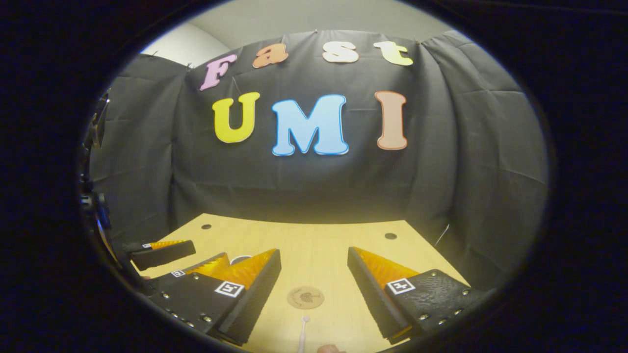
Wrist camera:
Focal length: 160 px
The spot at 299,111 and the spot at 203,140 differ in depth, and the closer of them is the spot at 299,111.
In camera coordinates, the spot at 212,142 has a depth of 76 centimetres.
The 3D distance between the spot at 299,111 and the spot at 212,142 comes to 55 centimetres.
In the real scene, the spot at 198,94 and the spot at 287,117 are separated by 76 centimetres, point to point.
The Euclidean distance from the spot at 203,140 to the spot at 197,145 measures 7 centimetres.
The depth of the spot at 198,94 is 69 centimetres.
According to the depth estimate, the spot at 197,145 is 77 centimetres from the camera.
